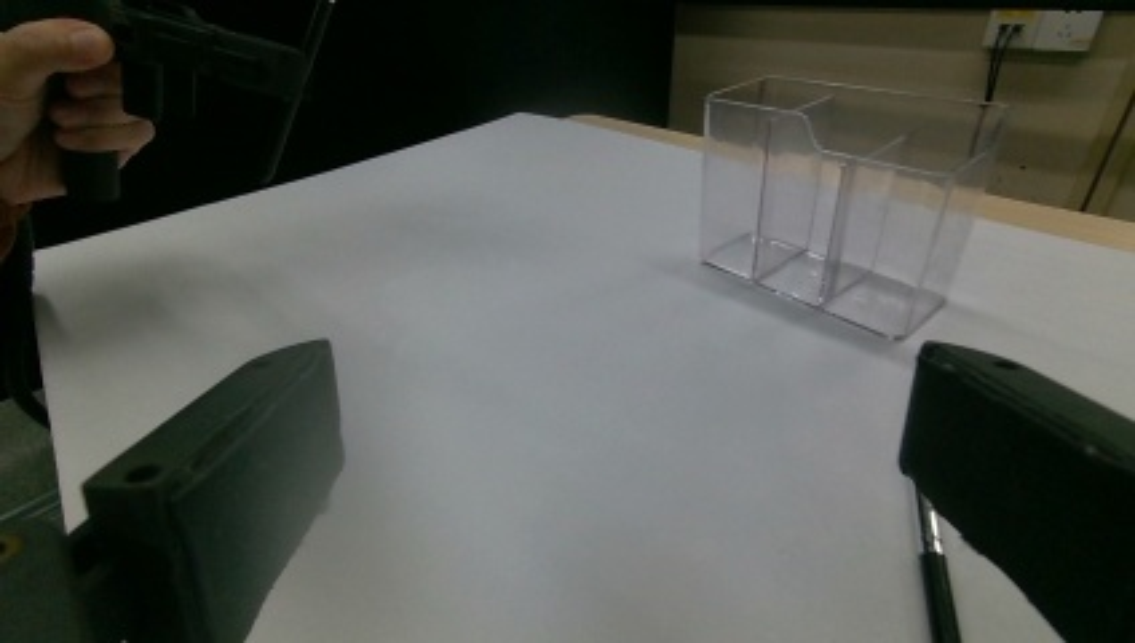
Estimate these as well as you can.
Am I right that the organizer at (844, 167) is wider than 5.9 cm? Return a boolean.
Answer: True
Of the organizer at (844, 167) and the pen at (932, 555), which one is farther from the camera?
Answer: organizer
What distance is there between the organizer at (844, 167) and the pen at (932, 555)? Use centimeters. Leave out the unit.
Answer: 16.5
